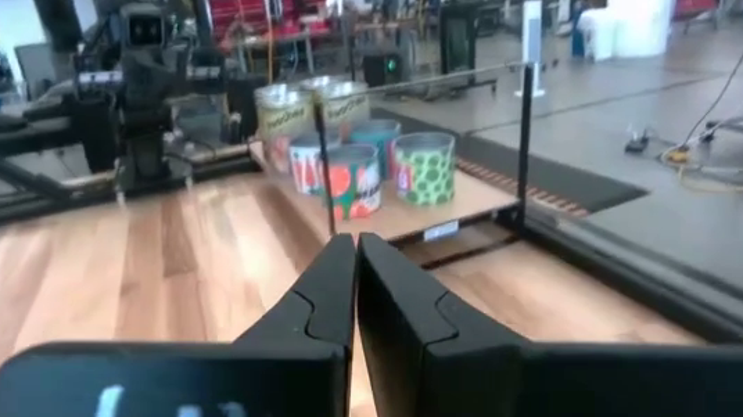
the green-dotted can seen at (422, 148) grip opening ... 6 cm
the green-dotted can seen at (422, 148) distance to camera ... 46 cm
